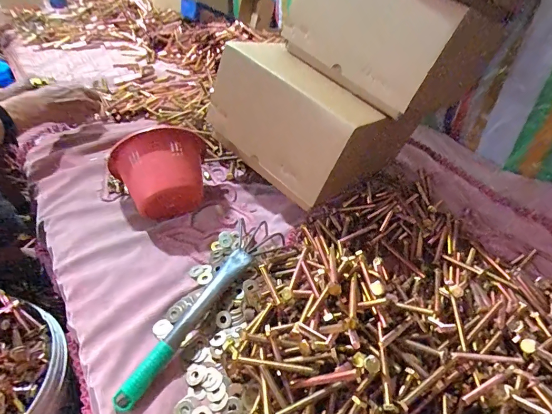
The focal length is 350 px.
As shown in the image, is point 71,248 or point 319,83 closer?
point 71,248

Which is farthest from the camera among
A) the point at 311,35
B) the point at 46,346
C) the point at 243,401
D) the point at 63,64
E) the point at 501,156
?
the point at 63,64

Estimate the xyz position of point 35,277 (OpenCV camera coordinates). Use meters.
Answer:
(-0.592, 0.174, 0.870)

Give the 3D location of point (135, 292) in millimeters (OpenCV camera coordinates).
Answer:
(-221, 134, 558)

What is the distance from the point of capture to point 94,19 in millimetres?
1377

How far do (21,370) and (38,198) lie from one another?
12.81 inches

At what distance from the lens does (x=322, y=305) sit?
0.47 m

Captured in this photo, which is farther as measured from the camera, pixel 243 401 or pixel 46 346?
pixel 46 346

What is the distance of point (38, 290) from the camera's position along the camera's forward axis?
88.0cm

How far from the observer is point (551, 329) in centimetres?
48.5

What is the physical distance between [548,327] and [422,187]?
404 millimetres

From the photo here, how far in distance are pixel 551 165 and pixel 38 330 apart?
43.59 inches

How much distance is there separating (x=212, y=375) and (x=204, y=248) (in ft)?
0.75

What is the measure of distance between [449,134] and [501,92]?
0.15 meters

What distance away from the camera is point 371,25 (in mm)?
602

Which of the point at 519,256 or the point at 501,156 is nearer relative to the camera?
the point at 519,256

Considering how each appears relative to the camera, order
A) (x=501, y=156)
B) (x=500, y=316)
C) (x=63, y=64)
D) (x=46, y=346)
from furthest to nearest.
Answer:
1. (x=63, y=64)
2. (x=501, y=156)
3. (x=46, y=346)
4. (x=500, y=316)

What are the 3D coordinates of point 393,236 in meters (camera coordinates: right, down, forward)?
(0.226, 0.056, 0.679)

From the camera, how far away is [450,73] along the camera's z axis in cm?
86.9

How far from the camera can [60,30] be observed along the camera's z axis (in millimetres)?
1214

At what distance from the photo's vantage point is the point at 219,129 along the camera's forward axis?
762 mm

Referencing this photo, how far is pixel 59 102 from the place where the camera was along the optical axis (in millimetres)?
780

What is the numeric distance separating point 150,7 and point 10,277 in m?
1.21
